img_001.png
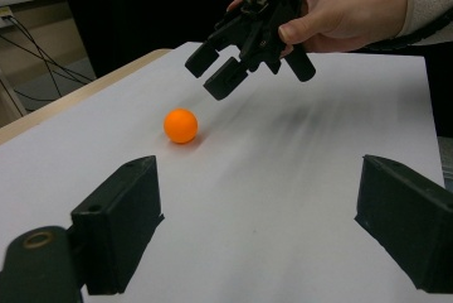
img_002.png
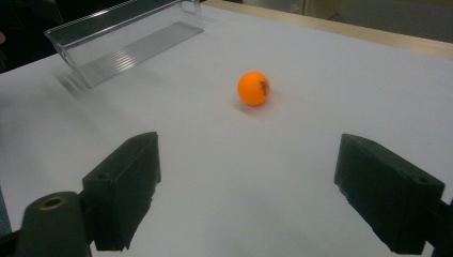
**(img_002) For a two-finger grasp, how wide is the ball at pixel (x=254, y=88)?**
Something like 3.8 cm.

